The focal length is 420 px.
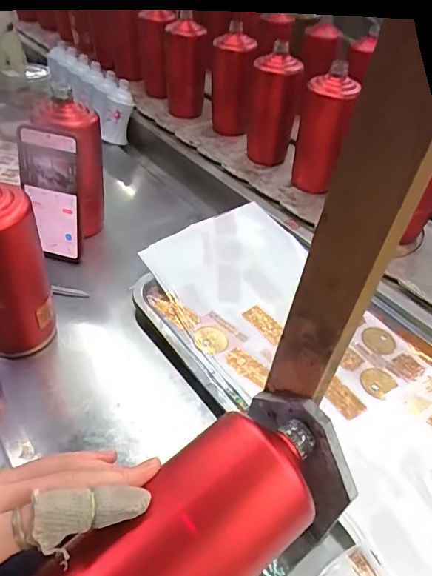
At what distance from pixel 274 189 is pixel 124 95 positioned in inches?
14.71

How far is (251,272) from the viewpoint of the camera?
600 mm

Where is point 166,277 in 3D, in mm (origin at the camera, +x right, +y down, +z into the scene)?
(-63, -14, 538)

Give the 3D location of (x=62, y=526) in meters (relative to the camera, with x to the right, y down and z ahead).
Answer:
(-0.077, 0.120, 0.211)

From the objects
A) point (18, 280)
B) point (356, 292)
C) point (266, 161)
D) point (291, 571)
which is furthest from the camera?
point (266, 161)

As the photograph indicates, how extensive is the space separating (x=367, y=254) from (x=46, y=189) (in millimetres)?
434

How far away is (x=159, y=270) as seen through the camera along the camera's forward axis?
0.542 meters

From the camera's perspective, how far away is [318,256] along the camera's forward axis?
0.793 feet

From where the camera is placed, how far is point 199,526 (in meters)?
0.237

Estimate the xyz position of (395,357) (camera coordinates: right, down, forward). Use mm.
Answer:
(212, 82, 494)

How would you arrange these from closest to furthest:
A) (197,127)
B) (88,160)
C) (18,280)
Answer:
(18,280)
(88,160)
(197,127)

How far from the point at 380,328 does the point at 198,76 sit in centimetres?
74.4

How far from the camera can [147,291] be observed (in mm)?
531

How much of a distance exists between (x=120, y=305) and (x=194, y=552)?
0.342m

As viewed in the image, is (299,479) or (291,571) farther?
(291,571)

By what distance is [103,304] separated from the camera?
53.4cm

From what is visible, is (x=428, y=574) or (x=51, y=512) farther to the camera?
(x=428, y=574)

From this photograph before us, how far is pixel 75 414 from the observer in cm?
41.1

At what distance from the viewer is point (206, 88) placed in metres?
1.012

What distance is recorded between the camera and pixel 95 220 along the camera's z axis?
2.036ft

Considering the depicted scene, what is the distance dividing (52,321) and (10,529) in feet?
0.867

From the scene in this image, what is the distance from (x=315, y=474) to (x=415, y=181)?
217mm

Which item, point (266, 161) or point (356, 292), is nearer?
point (356, 292)
